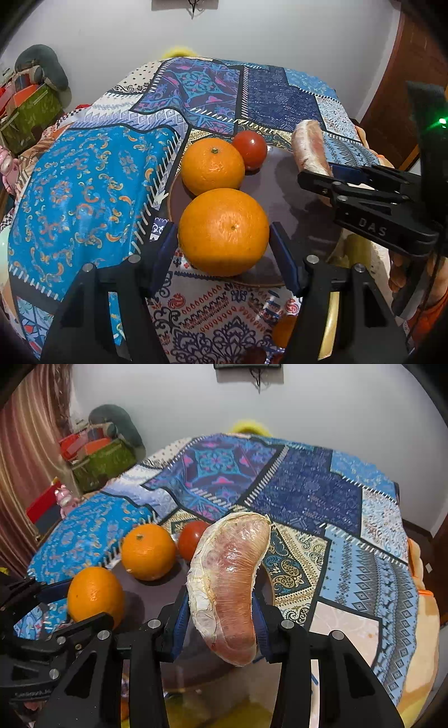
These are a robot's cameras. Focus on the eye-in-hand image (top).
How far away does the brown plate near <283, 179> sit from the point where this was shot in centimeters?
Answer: 21.5
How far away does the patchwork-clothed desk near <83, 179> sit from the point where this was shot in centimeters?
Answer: 14.2
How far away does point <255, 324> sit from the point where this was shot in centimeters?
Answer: 11.1
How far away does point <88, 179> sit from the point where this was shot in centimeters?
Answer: 14.5
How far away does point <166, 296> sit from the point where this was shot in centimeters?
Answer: 12.0
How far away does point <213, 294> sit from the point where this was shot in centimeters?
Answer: 12.7
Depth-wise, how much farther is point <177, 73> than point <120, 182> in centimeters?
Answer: 15.1
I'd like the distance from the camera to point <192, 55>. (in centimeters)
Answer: 90.9
